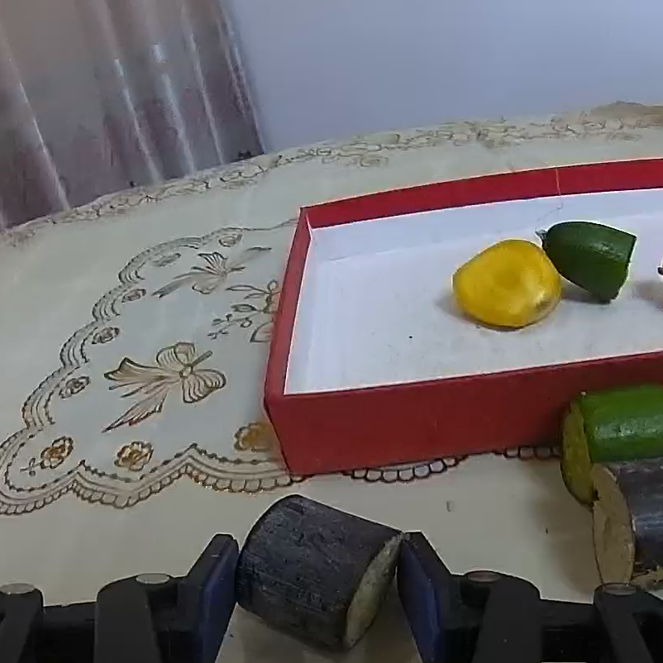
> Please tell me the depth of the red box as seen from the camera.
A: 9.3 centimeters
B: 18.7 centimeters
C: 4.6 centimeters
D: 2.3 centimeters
B
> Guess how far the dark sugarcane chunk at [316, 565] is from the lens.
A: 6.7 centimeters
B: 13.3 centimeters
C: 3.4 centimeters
B
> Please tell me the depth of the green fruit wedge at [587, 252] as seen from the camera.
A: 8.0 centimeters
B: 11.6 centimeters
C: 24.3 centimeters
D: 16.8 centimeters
C
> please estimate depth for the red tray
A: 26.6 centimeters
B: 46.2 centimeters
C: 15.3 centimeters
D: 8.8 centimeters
A
